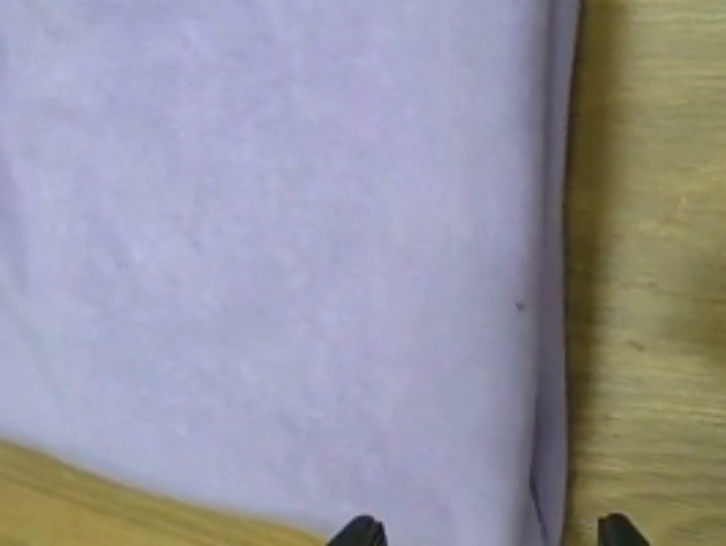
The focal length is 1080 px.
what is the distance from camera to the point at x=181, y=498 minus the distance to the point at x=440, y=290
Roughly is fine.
Around 6 cm.
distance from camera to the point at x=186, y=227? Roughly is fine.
Around 24 cm.
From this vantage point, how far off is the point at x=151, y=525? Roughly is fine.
Around 27 cm.
